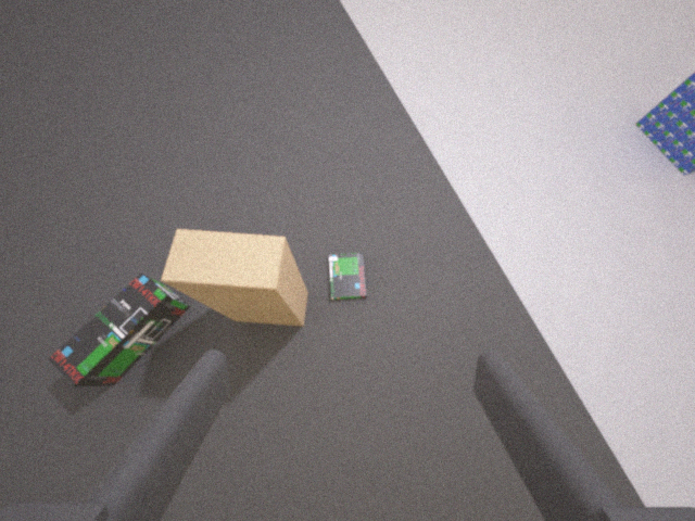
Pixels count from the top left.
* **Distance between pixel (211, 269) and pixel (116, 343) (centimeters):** 17.7 centimetres
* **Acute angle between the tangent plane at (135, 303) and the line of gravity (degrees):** 90 degrees
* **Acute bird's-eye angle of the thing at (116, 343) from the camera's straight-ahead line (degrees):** 35 degrees
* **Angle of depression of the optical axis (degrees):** 69 degrees
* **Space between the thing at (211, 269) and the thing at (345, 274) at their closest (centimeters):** 2.9 centimetres
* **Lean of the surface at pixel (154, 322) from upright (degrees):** 0 degrees
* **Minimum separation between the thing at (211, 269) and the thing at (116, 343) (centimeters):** 5.9 centimetres
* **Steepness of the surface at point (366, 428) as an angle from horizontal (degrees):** 0 degrees
